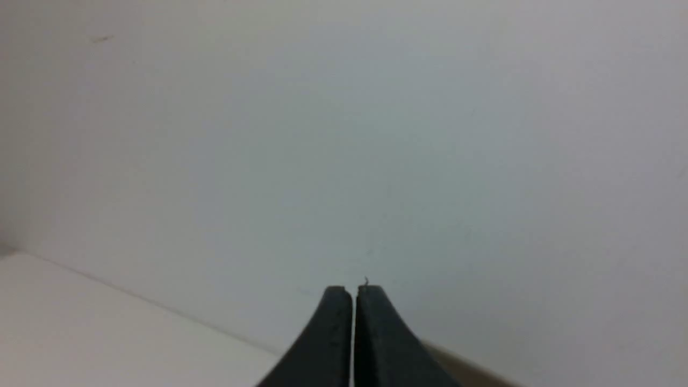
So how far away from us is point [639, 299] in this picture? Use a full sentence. The camera sees point [639, 299] at a depth of 61.2 centimeters.
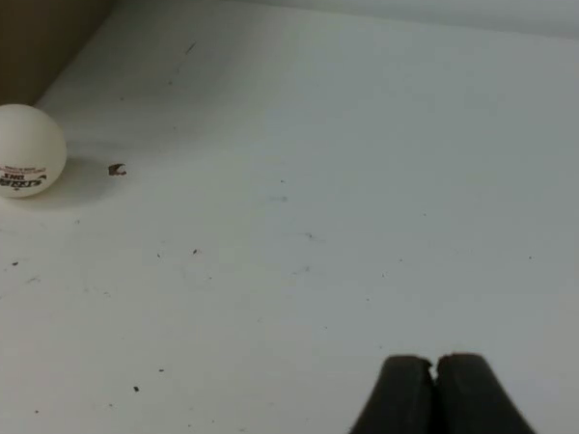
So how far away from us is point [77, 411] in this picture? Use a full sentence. The camera sees point [77, 411] at a depth of 31.8 centimeters.
